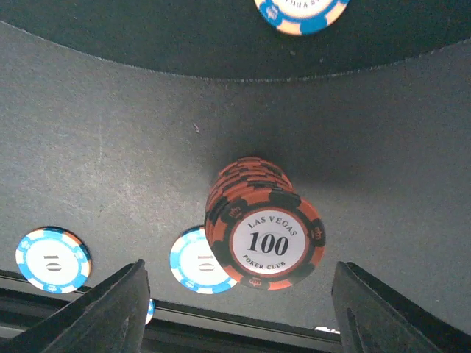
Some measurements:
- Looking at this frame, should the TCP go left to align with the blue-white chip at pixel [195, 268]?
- yes
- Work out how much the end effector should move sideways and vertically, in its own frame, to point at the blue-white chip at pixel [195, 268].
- It's 2.3 centimetres to the left and 3.9 centimetres down in the gripper's frame.
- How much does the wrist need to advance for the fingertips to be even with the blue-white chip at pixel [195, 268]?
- 4.5 centimetres in the pointing direction.
